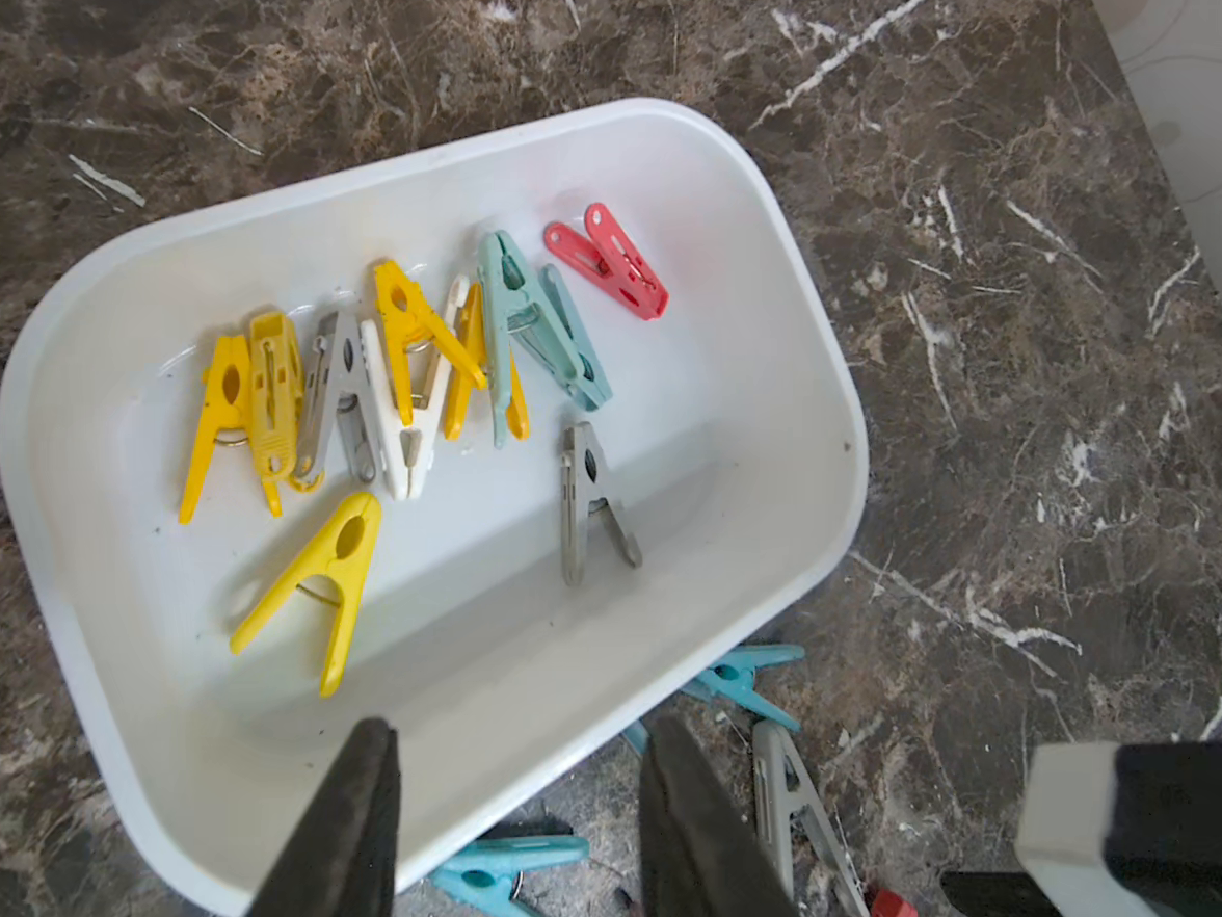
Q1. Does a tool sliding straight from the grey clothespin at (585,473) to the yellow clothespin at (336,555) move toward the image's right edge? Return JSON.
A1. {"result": "no"}

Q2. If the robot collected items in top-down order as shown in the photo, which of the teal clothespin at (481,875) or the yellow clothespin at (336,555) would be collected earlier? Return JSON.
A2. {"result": "the yellow clothespin"}

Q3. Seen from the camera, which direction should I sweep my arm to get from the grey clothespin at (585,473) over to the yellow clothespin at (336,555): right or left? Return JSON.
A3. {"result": "left"}

